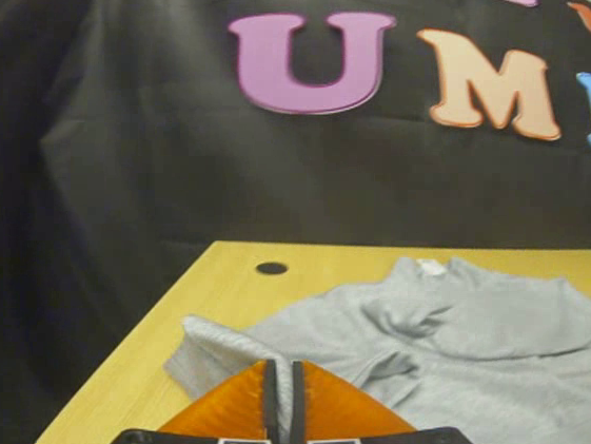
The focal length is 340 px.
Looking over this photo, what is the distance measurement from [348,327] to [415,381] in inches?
4.52

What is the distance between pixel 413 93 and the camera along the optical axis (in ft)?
1.922

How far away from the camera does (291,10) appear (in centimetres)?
53.4

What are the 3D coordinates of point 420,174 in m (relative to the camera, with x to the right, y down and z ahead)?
(0.252, -0.111, 0.641)

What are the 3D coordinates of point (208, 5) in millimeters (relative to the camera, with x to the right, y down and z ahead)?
(-172, -497, 531)

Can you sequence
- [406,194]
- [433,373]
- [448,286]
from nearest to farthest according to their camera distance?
[433,373] < [448,286] < [406,194]

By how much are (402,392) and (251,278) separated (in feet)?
1.116

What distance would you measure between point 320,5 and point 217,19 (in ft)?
0.668

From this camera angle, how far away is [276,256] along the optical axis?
0.649 meters

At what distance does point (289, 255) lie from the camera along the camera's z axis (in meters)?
0.649

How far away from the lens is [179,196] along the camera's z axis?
0.657 m

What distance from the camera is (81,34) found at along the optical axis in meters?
0.518

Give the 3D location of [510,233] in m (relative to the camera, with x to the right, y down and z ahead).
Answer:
(0.511, 0.024, 0.684)

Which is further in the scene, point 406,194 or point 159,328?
point 406,194

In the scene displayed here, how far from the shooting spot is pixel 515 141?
609mm

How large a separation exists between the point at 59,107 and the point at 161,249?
440 millimetres

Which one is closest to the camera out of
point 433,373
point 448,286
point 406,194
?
point 433,373

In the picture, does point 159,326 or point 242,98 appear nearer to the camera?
point 159,326

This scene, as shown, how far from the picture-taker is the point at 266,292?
1.692 feet

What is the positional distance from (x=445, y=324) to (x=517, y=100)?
1.877 feet

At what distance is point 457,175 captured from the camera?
2.095ft

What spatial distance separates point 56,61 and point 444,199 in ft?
2.970

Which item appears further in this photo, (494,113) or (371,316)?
(494,113)
